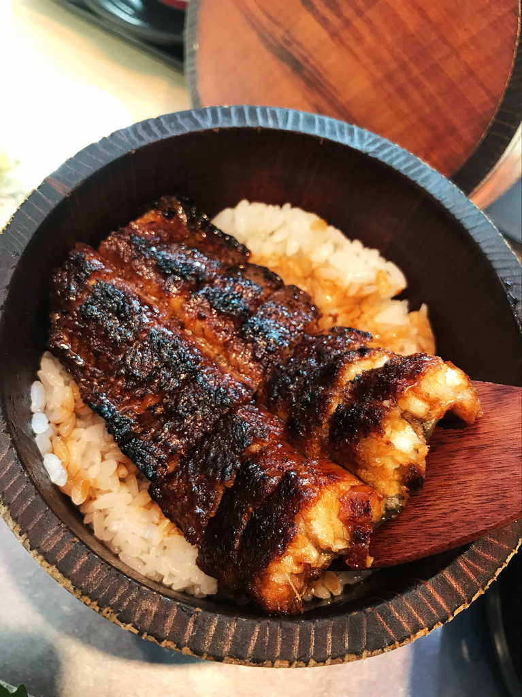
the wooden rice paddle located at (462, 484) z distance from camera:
14.1 centimetres
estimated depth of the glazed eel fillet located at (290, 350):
17.3 centimetres
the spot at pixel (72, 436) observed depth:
16.7 centimetres
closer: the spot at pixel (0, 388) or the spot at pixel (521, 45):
The spot at pixel (0, 388)
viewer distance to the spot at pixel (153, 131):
17.4 centimetres
